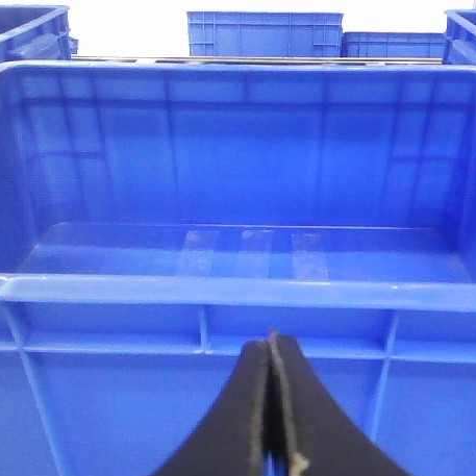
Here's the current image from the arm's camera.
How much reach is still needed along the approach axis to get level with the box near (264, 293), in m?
~0.054 meters.
